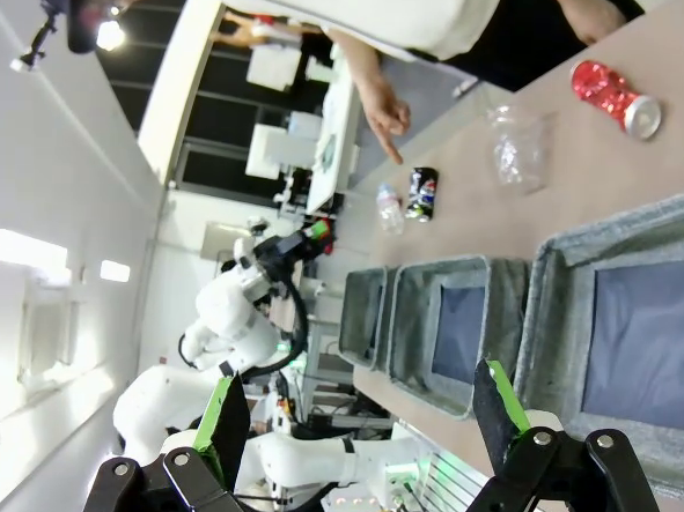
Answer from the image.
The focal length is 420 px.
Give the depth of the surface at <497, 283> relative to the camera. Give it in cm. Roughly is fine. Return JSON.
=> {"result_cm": 50}
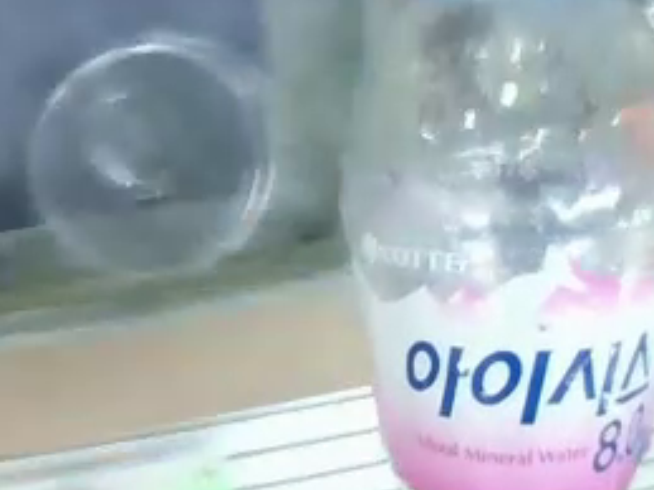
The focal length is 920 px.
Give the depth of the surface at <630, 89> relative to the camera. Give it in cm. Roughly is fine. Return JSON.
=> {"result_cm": 10}
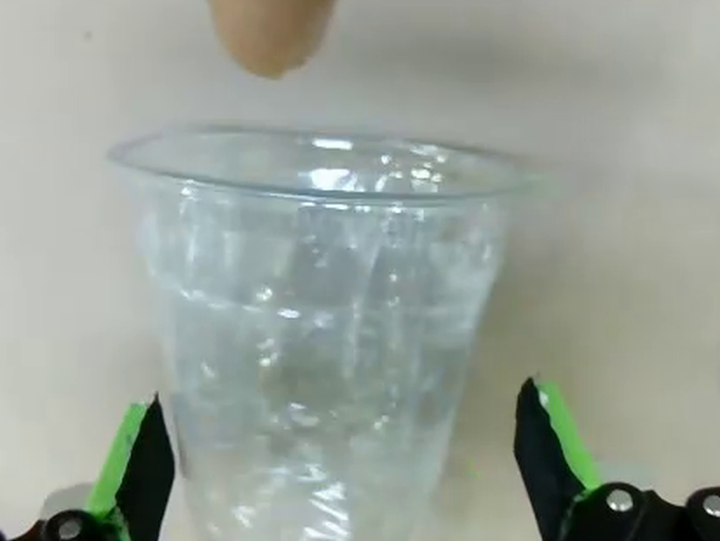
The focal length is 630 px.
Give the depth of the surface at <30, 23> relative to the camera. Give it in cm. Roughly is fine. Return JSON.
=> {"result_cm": 18}
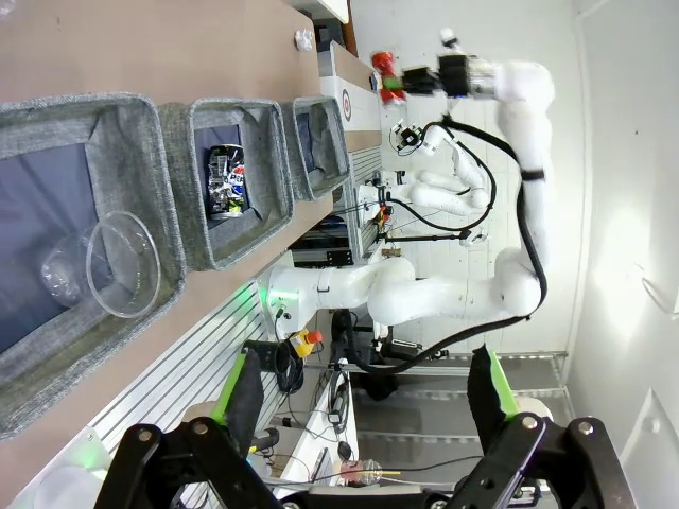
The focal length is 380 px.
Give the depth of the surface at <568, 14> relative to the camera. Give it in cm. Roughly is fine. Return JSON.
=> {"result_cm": 280}
